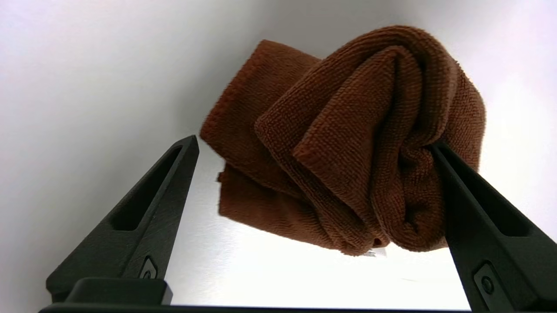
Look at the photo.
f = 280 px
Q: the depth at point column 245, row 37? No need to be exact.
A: 14 cm
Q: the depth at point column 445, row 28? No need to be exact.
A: 15 cm
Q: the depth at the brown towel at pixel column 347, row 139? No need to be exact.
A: 9 cm
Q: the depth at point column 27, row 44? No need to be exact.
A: 14 cm
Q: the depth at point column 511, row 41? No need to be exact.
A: 16 cm
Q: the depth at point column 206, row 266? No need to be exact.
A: 18 cm
